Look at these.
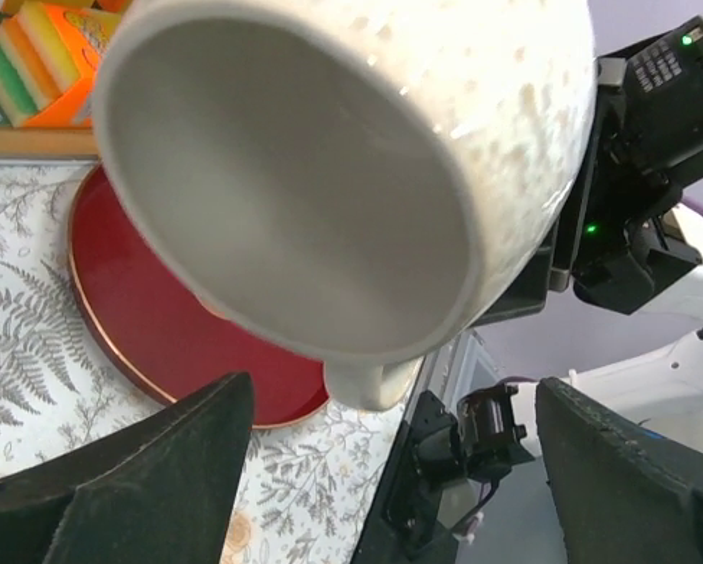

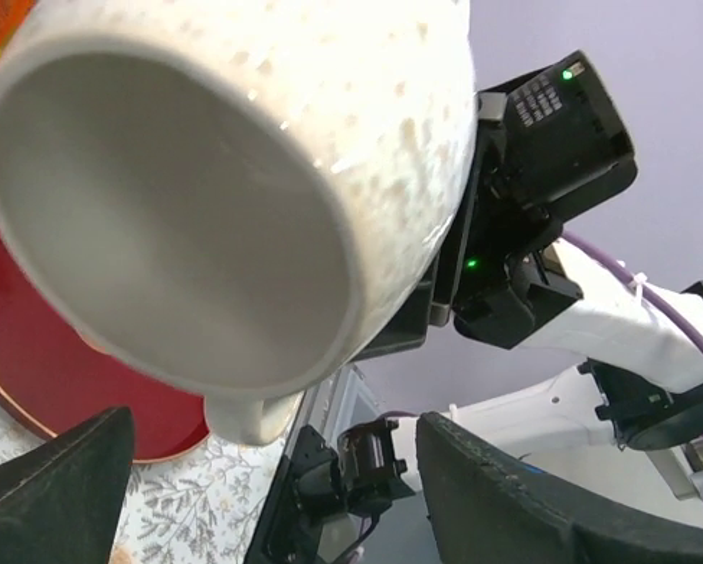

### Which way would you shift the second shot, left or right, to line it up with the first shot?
right

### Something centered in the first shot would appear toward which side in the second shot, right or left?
left

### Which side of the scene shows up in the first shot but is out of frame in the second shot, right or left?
left

